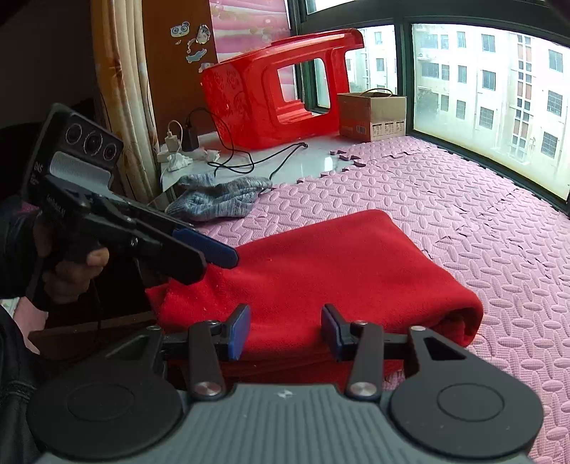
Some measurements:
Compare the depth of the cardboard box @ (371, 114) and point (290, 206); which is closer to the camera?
Point (290, 206).

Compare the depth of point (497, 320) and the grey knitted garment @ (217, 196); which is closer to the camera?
Point (497, 320).

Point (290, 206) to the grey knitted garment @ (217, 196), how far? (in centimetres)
11.9 centimetres.

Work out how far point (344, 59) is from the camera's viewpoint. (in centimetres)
65.9 centimetres.

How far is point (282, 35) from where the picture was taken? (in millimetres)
945 millimetres.

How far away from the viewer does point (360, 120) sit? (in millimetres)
676 millimetres.

